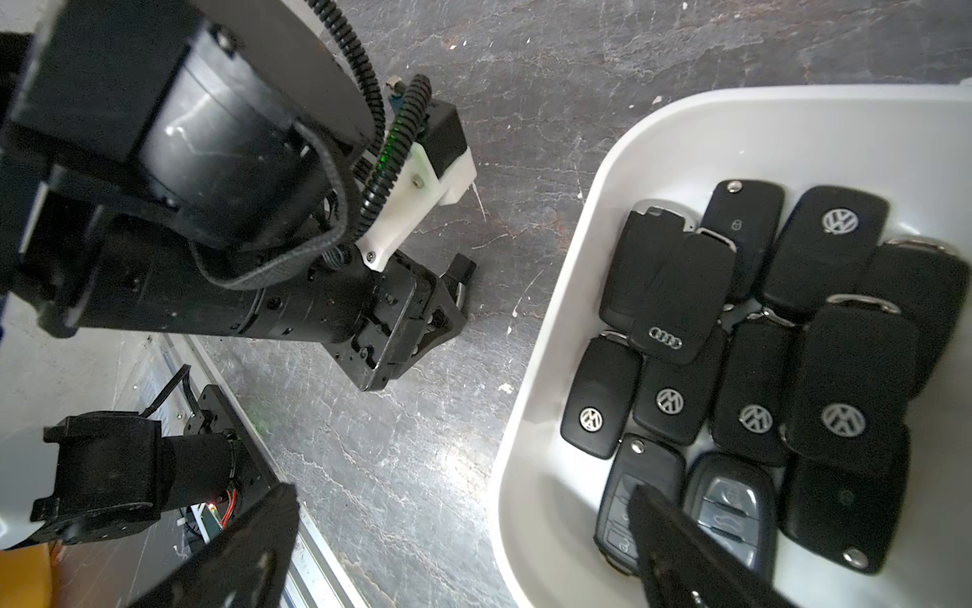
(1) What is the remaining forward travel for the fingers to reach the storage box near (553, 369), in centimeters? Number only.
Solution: 9.4
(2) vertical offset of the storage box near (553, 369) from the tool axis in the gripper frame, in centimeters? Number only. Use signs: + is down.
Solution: 2.8
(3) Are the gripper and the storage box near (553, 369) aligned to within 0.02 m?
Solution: no
